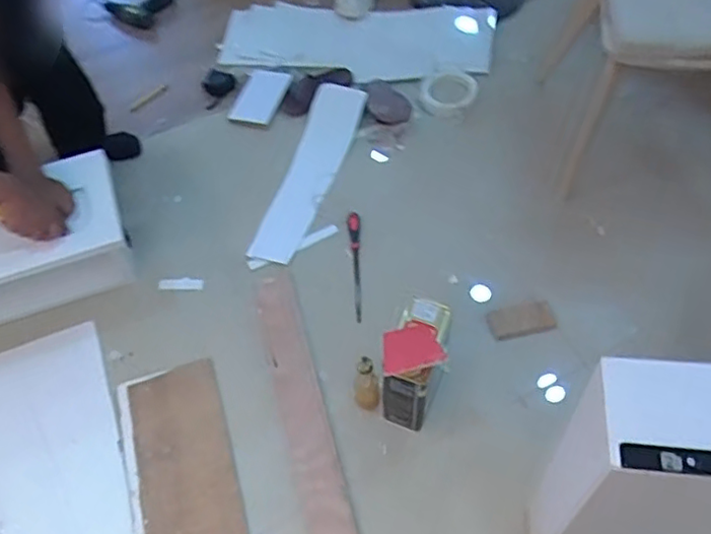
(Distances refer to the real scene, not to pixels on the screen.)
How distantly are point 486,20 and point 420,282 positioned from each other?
107.5 centimetres

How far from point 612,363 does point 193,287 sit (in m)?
1.08

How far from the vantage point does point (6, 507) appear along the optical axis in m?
1.26

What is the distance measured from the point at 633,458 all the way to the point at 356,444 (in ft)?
2.38

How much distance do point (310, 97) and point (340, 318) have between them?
73.7 centimetres

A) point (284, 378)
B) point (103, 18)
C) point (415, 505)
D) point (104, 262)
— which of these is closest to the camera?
point (415, 505)

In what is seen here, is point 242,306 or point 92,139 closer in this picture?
point 242,306

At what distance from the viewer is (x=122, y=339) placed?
4.835 feet

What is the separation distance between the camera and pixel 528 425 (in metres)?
1.35

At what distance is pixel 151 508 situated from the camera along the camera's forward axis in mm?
1245

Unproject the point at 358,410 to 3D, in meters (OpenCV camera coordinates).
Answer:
(0.006, 0.297, 1.322)

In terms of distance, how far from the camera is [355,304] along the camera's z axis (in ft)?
5.00

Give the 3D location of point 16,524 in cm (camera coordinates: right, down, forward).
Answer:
(-66.0, 50.1, 124.3)

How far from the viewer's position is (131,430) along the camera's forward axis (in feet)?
4.36

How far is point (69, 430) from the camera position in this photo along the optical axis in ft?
4.41

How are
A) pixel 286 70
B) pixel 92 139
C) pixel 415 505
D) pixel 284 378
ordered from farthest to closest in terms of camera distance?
pixel 286 70 → pixel 92 139 → pixel 284 378 → pixel 415 505

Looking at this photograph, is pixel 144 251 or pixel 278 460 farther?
pixel 144 251

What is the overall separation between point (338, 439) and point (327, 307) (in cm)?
35.1

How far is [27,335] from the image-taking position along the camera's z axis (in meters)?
1.52

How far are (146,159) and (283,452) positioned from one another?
1.03 metres

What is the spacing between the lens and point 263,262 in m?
1.56

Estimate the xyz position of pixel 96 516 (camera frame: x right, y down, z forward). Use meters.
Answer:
(-0.505, 0.486, 1.247)

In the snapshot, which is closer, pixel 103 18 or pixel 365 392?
pixel 365 392
